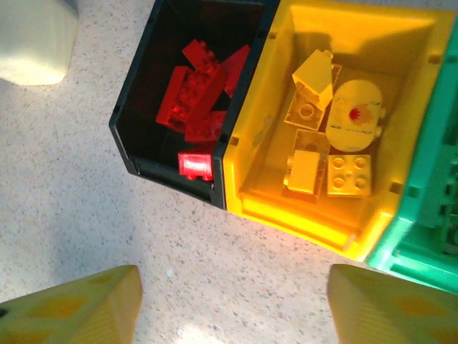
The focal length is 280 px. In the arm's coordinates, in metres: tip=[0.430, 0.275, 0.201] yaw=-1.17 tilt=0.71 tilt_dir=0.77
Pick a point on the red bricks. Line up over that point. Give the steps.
Red bricks: at (200, 89)
Where the gripper would land: (292, 247)
Gap right in the image ≈ -0.073 m
Gap up in the image ≈ 0.150 m
Image right, in the arm's axes = (cos(yaw), sin(yaw)) = (cos(-1.17), sin(-1.17)) = (0.390, -0.921)
Image up, in the arm's axes = (-sin(yaw), cos(yaw)) = (0.921, 0.390)
Move = gap right · image right + gap up · image up = -0.073 · (0.390, -0.921) + 0.150 · (0.921, 0.390) = (0.110, 0.126) m
Target = tip + move = (0.430, 0.275) + (0.110, 0.126) = (0.540, 0.401) m
Length of the move = √(0.110² + 0.126²) = 0.167 m
Lined up to begin with (within 0.02 m)? 0.167 ≥ 0.02, so no
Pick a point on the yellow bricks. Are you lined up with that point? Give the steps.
Yellow bricks: at (325, 143)
Where the gripper would land: (292, 247)
Gap right in the image ≈ 0.037 m
Gap up in the image ≈ 0.090 m
Image right, in the arm's axes = (cos(yaw), sin(yaw)) = (cos(-1.17), sin(-1.17)) = (0.390, -0.921)
Image up, in the arm's axes = (-sin(yaw), cos(yaw)) = (0.921, 0.390)
Move = gap right · image right + gap up · image up = 0.037 · (0.390, -0.921) + 0.090 · (0.921, 0.390) = (0.097, 0.001) m
Target = tip + move = (0.430, 0.275) + (0.097, 0.001) = (0.527, 0.276) m
Length of the move = √(0.097² + 0.001²) = 0.097 m
Lined up (within 0.02 m)? 0.097 ≥ 0.02, so no
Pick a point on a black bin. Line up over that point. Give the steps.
Black bin: at (132, 154)
Where the gripper would land: (292, 247)
Gap right in the image ≈ -0.151 m
Gap up in the image ≈ 0.093 m
Image right, in the arm's axes = (cos(yaw), sin(yaw)) = (cos(-1.17), sin(-1.17)) = (0.390, -0.921)
Image up, in the arm's axes = (-sin(yaw), cos(yaw)) = (0.921, 0.390)
Move = gap right · image right + gap up · image up = -0.151 · (0.390, -0.921) + 0.093 · (0.921, 0.390) = (0.027, 0.175) m
Target = tip + move = (0.430, 0.275) + (0.027, 0.175) = (0.457, 0.450) m
Length of the move = √(0.027² + 0.175²) = 0.177 m
Lined up to begin with (within 0.02 m)? 0.177 ≥ 0.02, so no
